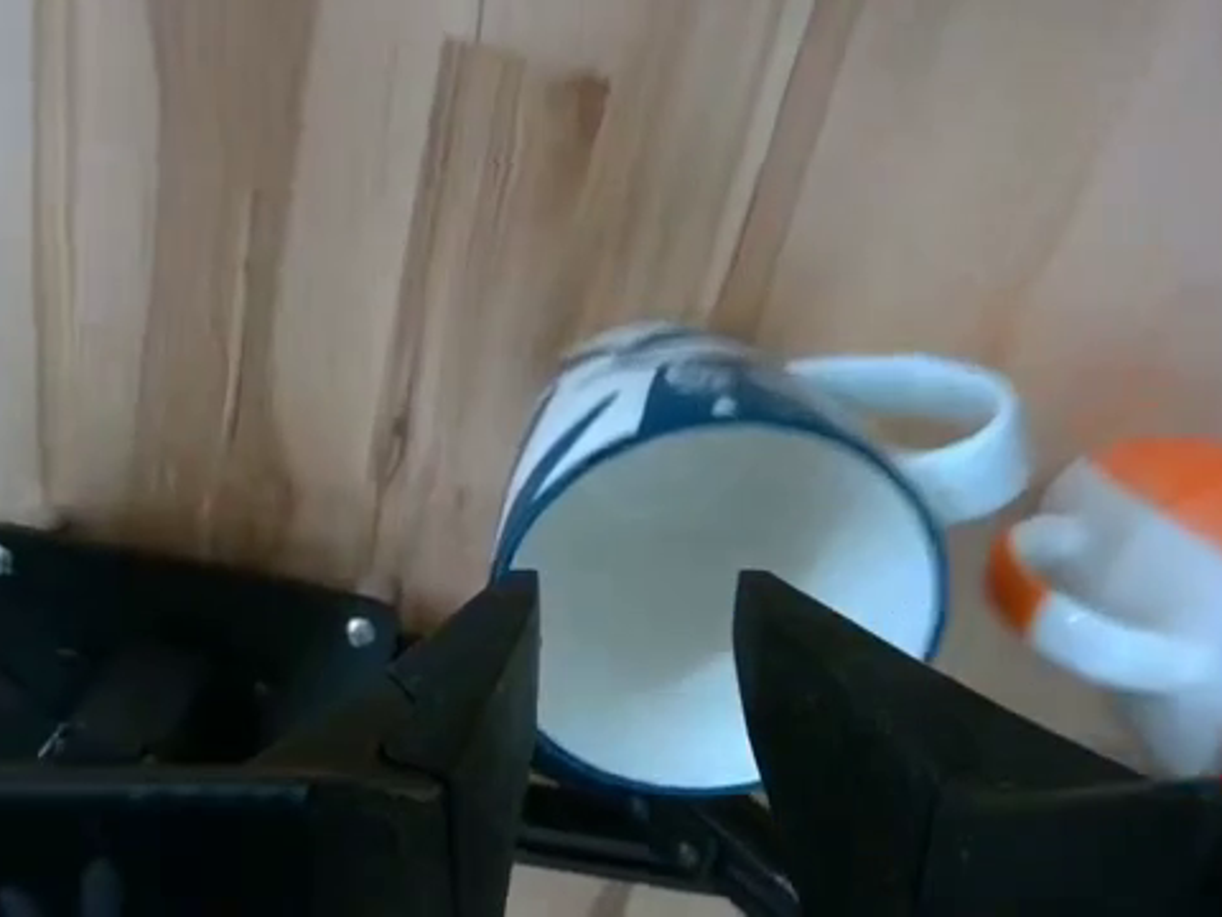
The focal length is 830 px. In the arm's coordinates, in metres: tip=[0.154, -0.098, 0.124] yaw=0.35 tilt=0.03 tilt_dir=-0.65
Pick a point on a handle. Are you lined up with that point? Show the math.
Handle: at (1123, 658)
Spot straight below the gripper: (628, 494)
Gap right in the picture ≈ 0.113 m
Gap up in the picture ≈ -0.047 m
Picture right, in the arm's axes = (cos(yaw), sin(yaw)) = (cos(0.35), sin(0.35)) = (0.939, 0.343)
Picture up, in the arm's axes = (-sin(yaw), cos(yaw)) = (-0.343, 0.939)
Move = gap right × picture right + gap up × picture up = 0.113 × (0.939, 0.343) + (-0.047) × (-0.343, 0.939) = (0.122, -0.005) m
Target = tip + move = (0.154, -0.098) + (0.122, -0.005) = (0.276, -0.103) m
Length of the move = √(0.122² + (-0.005)²) = 0.122 m
Lined up (within 0.02 m)? 0.122 ≥ 0.02, so no
